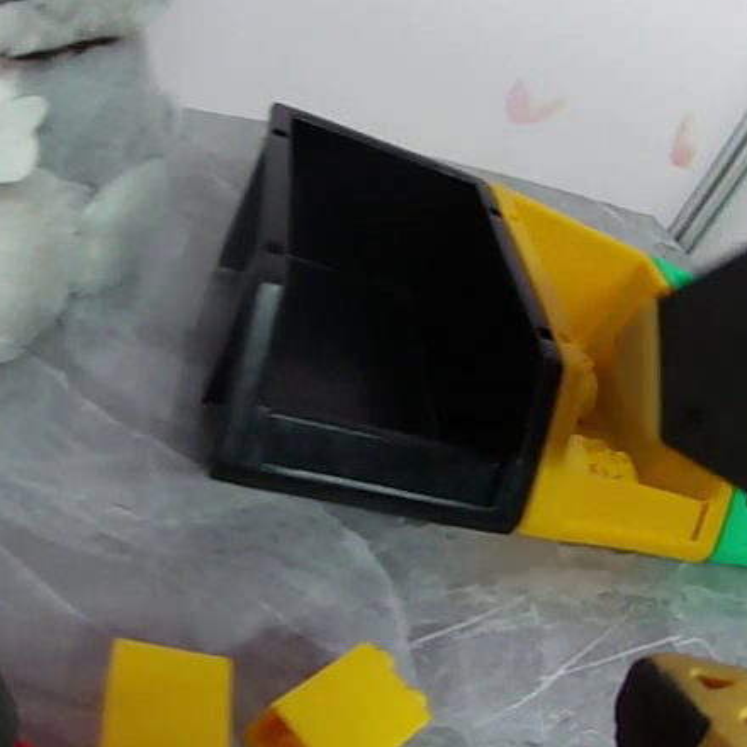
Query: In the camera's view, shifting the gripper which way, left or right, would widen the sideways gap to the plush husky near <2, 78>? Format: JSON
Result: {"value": "right"}
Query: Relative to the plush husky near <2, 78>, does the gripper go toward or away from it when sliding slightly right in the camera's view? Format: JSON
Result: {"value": "away from"}
